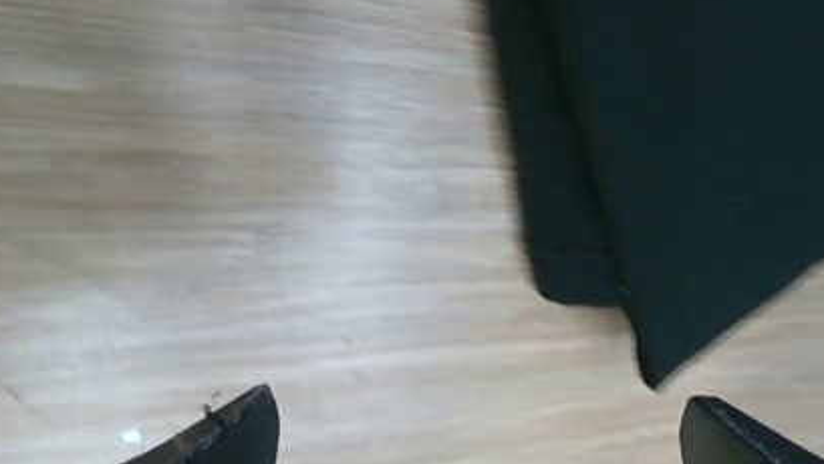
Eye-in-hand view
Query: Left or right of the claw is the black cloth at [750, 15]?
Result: Right.
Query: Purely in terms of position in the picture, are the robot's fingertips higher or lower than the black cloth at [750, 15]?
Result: Lower.
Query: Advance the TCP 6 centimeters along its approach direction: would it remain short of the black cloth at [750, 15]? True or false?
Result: True.
